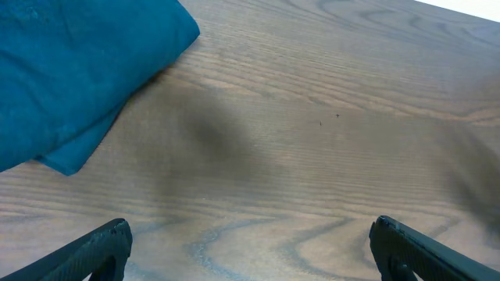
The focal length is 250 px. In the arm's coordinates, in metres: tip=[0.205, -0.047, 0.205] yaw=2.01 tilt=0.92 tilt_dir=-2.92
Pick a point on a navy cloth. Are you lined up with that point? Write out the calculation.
Navy cloth: at (86, 48)
Spot straight below the gripper: (198, 249)
Offset right in the image ~ -0.140 m
Offset up in the image ~ 0.187 m
Image right, in the arm's axes = (cos(yaw), sin(yaw)) = (cos(2.01), sin(2.01)) = (-0.425, 0.905)
Image up, in the arm's axes = (-sin(yaw), cos(yaw)) = (-0.905, -0.425)
Move = offset right * image right + offset up * image up = -0.140 * (-0.425, 0.905) + 0.187 * (-0.905, -0.425) = (-0.110, -0.206) m
Goal = tip + move = (0.205, -0.047) + (-0.110, -0.206) = (0.095, -0.253) m
Distance to move = sqrt((-0.110)**2 + (-0.206)**2) = 0.234 m
Lined up (within 0.02 m)? 0.234 >= 0.02, so no
